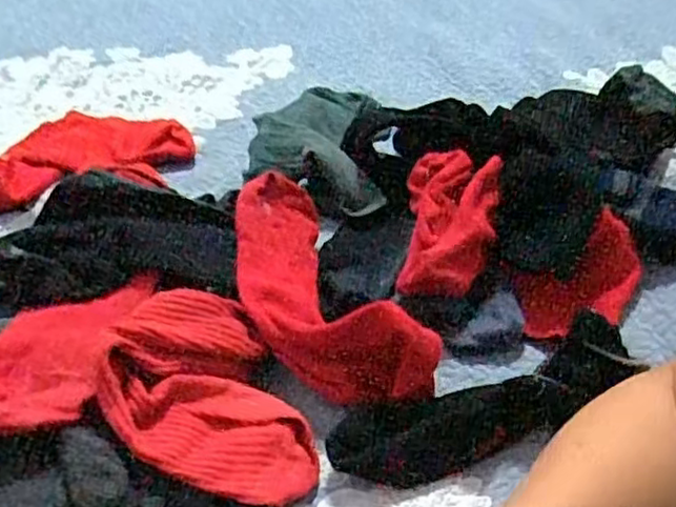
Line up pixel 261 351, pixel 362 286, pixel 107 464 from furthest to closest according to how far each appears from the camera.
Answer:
1. pixel 362 286
2. pixel 261 351
3. pixel 107 464

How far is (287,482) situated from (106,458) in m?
0.091

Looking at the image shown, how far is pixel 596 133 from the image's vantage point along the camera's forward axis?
1.757 feet

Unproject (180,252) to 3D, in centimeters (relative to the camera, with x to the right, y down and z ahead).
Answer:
(-9.6, 0.1, 45.6)

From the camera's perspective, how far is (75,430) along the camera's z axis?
0.386m

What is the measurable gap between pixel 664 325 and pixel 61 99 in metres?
0.536

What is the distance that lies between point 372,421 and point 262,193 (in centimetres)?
17.7

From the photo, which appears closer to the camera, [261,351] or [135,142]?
[261,351]

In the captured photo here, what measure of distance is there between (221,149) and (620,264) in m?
0.332

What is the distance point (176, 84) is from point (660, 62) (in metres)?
0.441

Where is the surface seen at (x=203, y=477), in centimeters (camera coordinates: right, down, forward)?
(-6.8, 11.4, 37.0)

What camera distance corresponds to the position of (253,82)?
26.71 inches

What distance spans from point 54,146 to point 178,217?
206 mm

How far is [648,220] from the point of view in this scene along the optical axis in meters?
0.470

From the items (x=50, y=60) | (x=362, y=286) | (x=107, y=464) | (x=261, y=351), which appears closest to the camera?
(x=107, y=464)

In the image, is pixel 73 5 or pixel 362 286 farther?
pixel 73 5

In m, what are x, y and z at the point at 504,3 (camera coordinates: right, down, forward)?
(0.186, -0.277, 0.801)

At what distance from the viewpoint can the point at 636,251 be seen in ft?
1.492

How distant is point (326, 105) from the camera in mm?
616

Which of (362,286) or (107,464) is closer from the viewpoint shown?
(107,464)

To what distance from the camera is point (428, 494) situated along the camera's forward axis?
0.379 metres

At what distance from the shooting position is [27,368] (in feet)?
1.332

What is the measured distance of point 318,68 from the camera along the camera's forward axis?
2.279 feet
